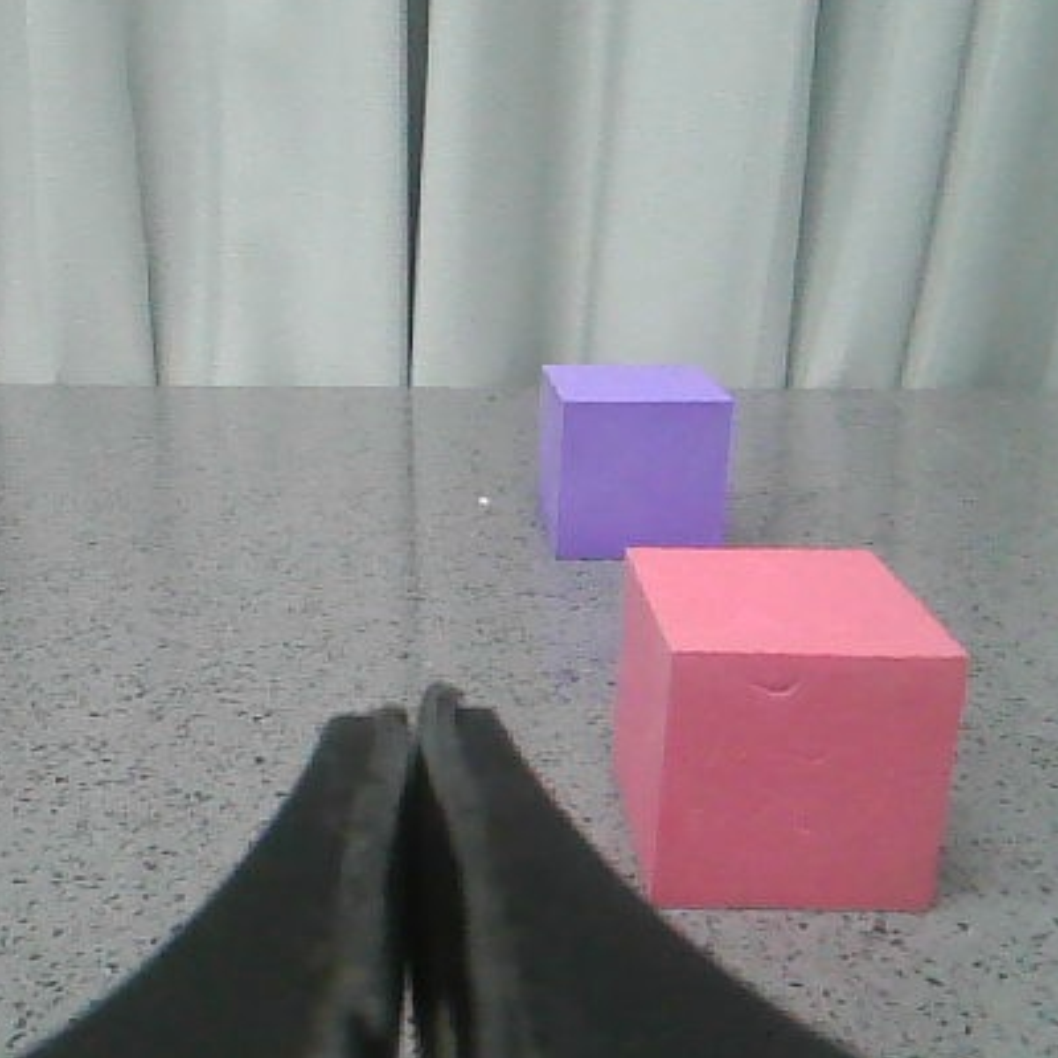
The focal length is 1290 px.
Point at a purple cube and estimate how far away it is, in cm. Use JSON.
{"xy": [633, 435], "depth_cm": 45.6}
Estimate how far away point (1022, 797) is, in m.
0.319
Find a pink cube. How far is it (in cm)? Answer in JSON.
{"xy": [792, 689], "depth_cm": 25.9}
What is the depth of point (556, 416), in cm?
46.6
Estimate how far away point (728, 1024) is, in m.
0.069
